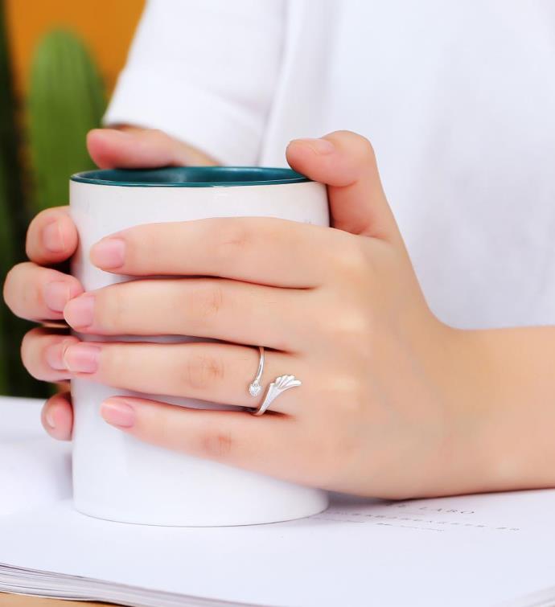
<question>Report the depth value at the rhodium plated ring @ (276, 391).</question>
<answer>434 millimeters.</answer>
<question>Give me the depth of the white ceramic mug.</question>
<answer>445 millimeters.</answer>
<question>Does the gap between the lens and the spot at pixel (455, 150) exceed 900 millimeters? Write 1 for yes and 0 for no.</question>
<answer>0</answer>
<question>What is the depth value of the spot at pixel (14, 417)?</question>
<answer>604 millimeters.</answer>
